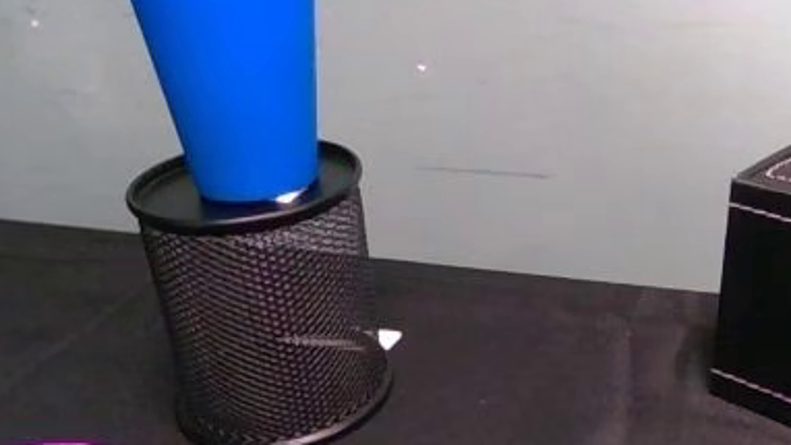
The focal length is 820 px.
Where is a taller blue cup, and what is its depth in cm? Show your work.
Position in the image: (224, 11)
Endpoints: (158, 74), (313, 71)
Span in pixels = √((313 − 158)² + (74 − 71)²) = 155 px
Real span ≈ 5.0 cm
Depth = focal length × real span ÷ span in pixels = 820 × 5.0 ÷ 155 = 26.5 cm
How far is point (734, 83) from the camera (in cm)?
62.5
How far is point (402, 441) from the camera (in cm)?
31.4
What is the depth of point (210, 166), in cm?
28.1
